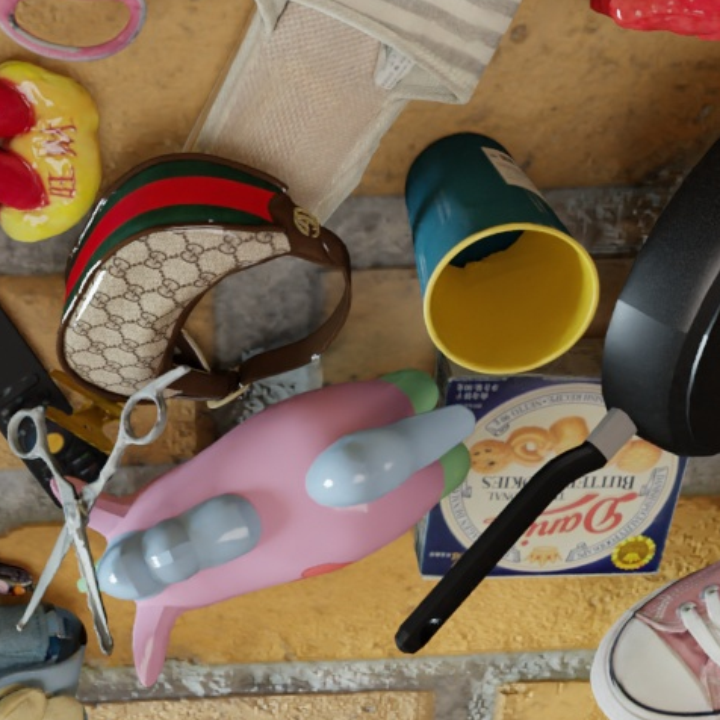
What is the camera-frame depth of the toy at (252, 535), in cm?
72.0
